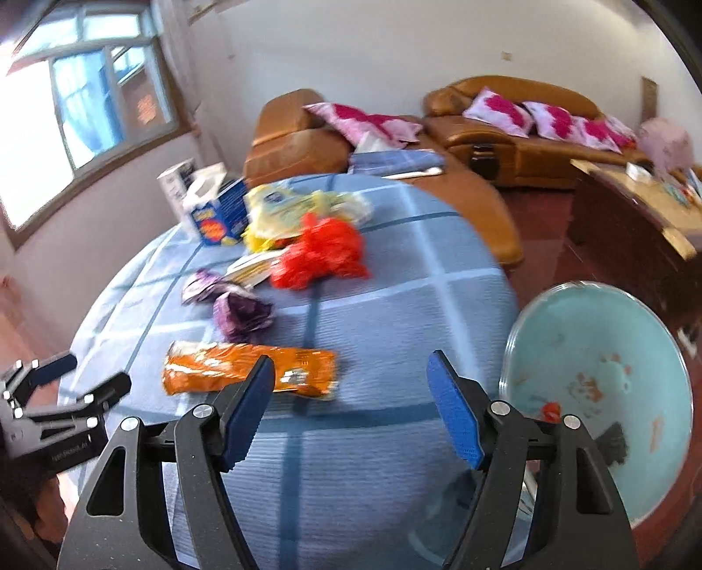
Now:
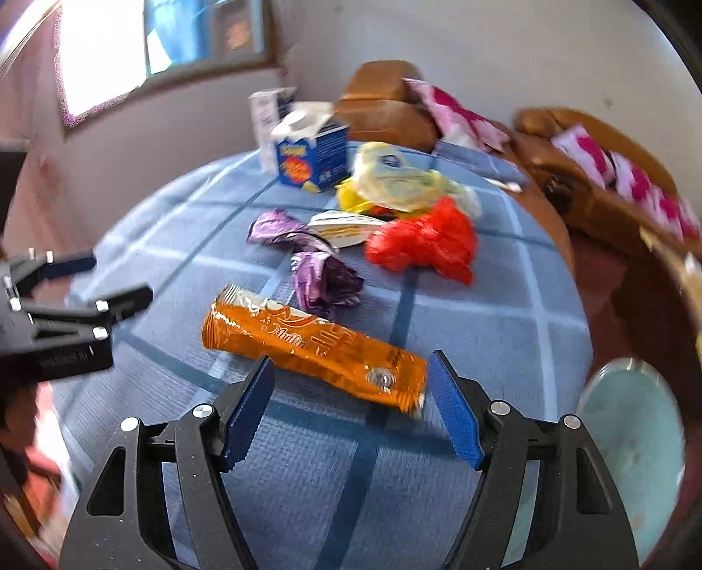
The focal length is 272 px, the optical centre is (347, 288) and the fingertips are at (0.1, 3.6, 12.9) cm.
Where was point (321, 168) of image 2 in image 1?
[230, 222]
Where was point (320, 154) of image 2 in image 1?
[226, 211]
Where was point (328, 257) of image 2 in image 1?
[229, 294]
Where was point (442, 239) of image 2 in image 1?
[328, 248]
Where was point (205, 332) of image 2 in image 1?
[165, 382]
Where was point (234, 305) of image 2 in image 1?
[181, 356]
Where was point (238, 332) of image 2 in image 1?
[186, 374]
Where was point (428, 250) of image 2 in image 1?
[320, 261]
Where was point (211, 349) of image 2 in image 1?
[173, 394]
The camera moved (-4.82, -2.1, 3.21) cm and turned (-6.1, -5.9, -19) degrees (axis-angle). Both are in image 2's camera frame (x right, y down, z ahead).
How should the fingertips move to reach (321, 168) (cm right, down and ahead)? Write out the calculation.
Same point in image 1: (230, 222)
Lens distortion: too large to triangulate
Estimated depth ~ 30.6 cm
Right of the camera ~ -3.1 cm
Down from the camera ~ -14.5 cm
From the fingertips = (right, down, depth) - fingertips = (-3.1, -14.5, 30.6) - (0.1, 3.6, 12.9) = (-3.2, -18.1, 17.7) cm
Between the fingers? no
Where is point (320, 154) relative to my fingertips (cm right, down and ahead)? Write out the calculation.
Same point in image 1: (226, 211)
Lens distortion: too large to triangulate
Estimated depth ~ 29.3 cm
Right of the camera ~ -3.1 cm
Down from the camera ~ -15.7 cm
From the fingertips = (right, down, depth) - fingertips = (-3.1, -15.7, 29.3) - (0.1, 3.6, 12.9) = (-3.2, -19.3, 16.4) cm
Between the fingers? no
